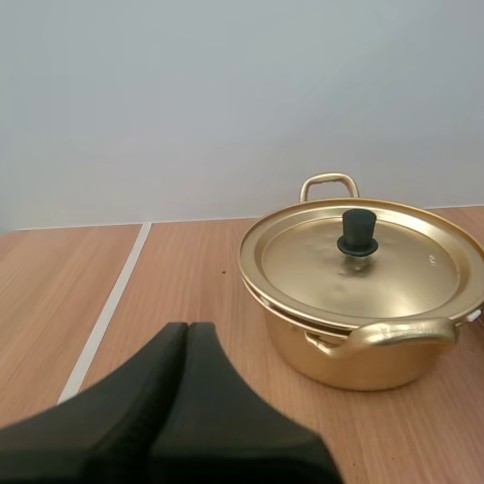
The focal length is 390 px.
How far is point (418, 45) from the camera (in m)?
0.389
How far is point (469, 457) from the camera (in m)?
0.219
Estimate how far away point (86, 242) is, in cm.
47.5
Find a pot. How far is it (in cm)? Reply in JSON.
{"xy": [367, 284], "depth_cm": 24.5}
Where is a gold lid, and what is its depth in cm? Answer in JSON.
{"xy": [428, 269], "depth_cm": 25.6}
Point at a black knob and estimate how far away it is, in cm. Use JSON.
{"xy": [358, 242], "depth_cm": 26.6}
